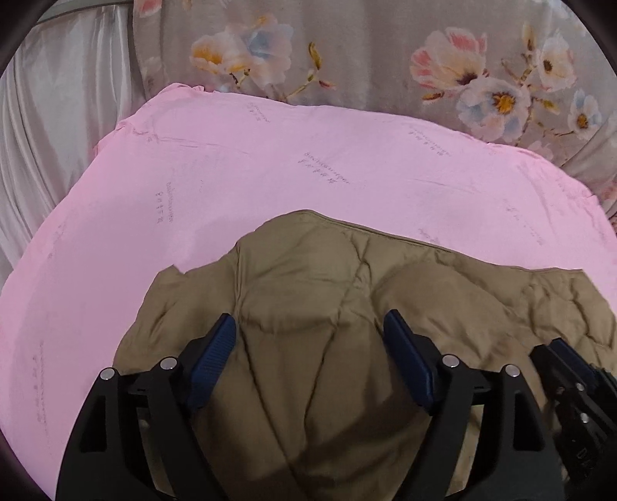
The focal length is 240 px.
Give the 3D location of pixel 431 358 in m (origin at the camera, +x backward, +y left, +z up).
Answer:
(-0.074, -0.046, -0.041)

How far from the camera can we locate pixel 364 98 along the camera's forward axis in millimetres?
470

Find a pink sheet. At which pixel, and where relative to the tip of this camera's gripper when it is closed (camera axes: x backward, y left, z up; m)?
(231, 173), offset (-0.184, 0.110, 0.144)

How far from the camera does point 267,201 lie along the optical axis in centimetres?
28.0

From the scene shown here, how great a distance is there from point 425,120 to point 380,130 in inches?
7.29

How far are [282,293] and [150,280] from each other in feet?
0.49

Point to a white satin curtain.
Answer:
[50,115]

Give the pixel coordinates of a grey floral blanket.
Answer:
[385,50]

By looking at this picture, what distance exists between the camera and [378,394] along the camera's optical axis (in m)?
0.10

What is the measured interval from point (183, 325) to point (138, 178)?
0.31 metres

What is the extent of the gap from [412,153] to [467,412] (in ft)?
1.34

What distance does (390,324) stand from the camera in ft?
0.34

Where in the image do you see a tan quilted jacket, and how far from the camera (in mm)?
[327,293], 134 mm

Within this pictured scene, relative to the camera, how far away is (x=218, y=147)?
0.34m

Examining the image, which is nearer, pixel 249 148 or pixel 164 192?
pixel 164 192

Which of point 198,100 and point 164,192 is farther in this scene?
point 198,100

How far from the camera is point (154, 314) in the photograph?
0.431 feet

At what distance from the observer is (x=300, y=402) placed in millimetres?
97

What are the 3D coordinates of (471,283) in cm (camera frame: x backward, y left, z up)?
(-13.4, -11.2, -2.3)

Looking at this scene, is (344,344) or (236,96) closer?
(344,344)

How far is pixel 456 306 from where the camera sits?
0.12m
